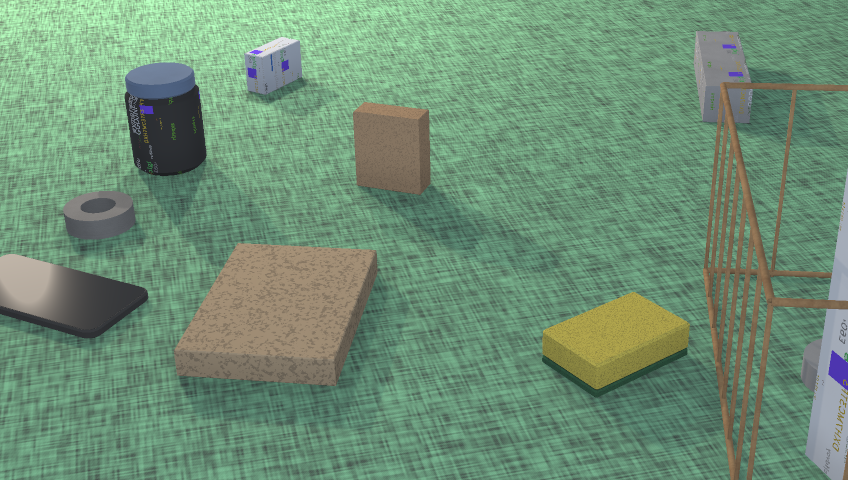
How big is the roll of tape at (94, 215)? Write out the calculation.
True size ~ 6.1 cm
Endpoints: (65, 220), (133, 209)
Apparent size = sqrt((133 - 65)**2 + (220 - 209)**2) = 69 px
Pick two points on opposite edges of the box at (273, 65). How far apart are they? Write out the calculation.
True size ~ 5.1 cm
Endpoints: (264, 45), (282, 85)
Apparent size = sqrt((282 - 264)**2 + (85 - 45)**2) = 44 px
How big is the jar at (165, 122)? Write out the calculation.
True size ~ 11.1 cm
Endpoints: (157, 63), (173, 174)
Apparent size = sqrt((173 - 157)**2 + (174 - 63)**2) = 112 px
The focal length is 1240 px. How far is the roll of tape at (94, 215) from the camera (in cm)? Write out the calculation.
Depth = focal length * true size / apparent size = 1240 * 6.1 / 69 = 109.6 cm
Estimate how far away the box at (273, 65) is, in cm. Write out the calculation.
Depth = focal length * true size / apparent size = 1240 * 5.1 / 44 = 143.7 cm
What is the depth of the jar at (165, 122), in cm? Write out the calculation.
Depth = focal length * true size / apparent size = 1240 * 11.1 / 112 = 122.9 cm
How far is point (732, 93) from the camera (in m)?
1.31
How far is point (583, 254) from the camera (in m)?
1.07
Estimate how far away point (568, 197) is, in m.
1.18
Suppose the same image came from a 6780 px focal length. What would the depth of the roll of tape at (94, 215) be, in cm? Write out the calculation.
Depth = focal length * true size / apparent size = 6780 * 6.1 / 69 = 599.4 cm
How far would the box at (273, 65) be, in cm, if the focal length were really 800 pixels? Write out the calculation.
Depth = focal length * true size / apparent size = 800 * 5.1 / 44 = 92.7 cm
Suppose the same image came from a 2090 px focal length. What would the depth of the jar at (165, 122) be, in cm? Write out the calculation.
Depth = focal length * true size / apparent size = 2090 * 11.1 / 112 = 207.1 cm
